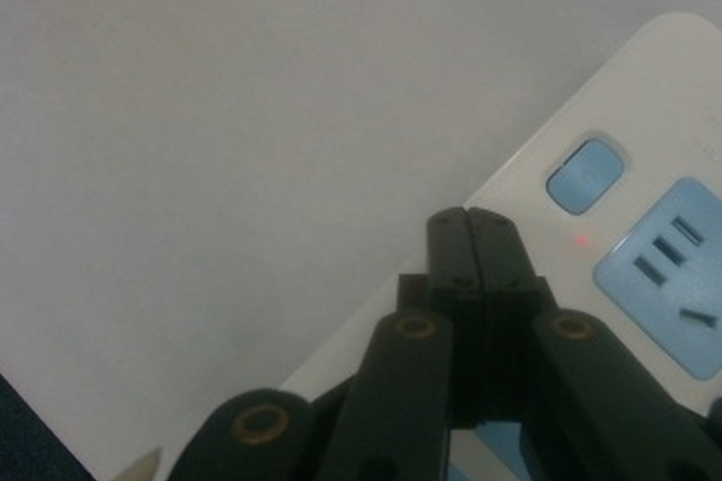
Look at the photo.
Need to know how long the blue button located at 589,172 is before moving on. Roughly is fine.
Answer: The actual length of the blue button located at 589,172 is close to 2 centimeters.
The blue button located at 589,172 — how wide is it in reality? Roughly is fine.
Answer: The width of the blue button located at 589,172 is 1 centimeter.
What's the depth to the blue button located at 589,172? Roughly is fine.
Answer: The z-distance from the camera to the blue button located at 589,172 is 11 centimeters.
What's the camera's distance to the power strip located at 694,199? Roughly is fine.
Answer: The power strip located at 694,199 appears at a camera distance of 11 centimeters.
